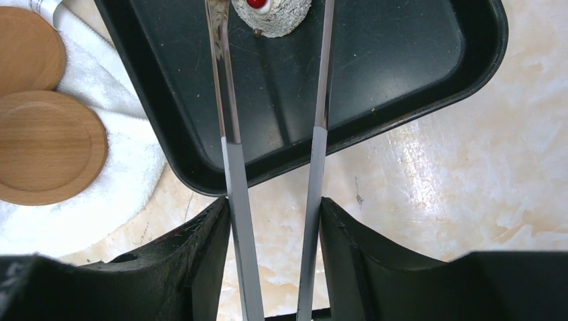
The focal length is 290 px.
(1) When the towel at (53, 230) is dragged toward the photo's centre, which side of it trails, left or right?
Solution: left
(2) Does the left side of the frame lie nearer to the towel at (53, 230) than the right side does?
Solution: yes
